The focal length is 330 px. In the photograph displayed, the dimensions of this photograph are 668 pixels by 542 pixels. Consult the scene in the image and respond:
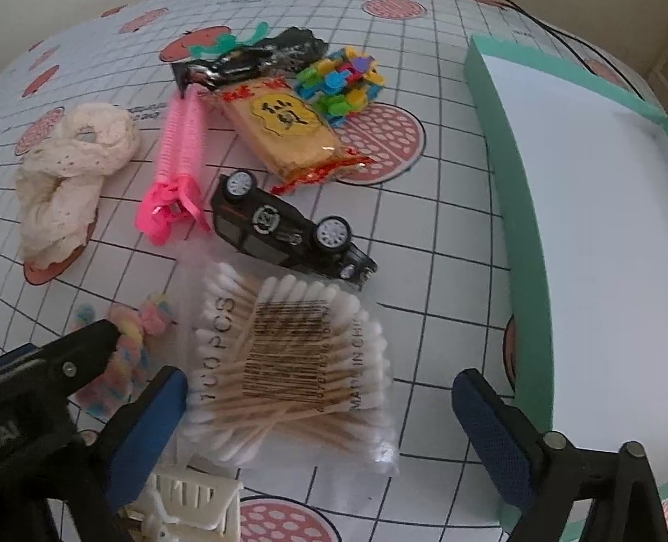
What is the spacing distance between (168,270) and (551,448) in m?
0.162

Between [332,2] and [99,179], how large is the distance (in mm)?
282

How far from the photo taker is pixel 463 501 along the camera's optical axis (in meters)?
0.102

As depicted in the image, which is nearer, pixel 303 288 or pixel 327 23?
pixel 303 288

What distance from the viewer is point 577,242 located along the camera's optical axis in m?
0.142

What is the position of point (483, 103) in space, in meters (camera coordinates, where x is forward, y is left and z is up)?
(0.171, -0.093, 0.103)

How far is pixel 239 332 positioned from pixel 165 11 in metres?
0.442

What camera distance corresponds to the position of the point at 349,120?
179mm

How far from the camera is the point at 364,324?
102 millimetres

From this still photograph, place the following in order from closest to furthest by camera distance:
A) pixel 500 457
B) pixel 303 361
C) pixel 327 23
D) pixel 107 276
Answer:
pixel 500 457 → pixel 303 361 → pixel 107 276 → pixel 327 23

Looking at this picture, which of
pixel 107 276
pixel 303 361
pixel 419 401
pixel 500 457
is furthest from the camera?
pixel 107 276

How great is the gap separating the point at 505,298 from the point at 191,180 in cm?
15.2

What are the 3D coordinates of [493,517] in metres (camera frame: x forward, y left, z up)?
(0.098, -0.068, -0.102)

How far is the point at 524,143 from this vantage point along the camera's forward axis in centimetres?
16.7

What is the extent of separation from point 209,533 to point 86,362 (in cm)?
8.0

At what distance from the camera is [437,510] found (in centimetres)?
10.1

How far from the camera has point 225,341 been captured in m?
0.104

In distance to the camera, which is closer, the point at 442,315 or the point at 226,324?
the point at 226,324

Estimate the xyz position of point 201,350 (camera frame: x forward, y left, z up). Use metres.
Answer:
(0.102, 0.044, -0.027)

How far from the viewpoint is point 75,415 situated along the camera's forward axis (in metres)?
0.114

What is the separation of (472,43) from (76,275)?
29.0 cm

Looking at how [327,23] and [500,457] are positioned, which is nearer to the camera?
[500,457]

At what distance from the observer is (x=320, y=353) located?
0.325 feet
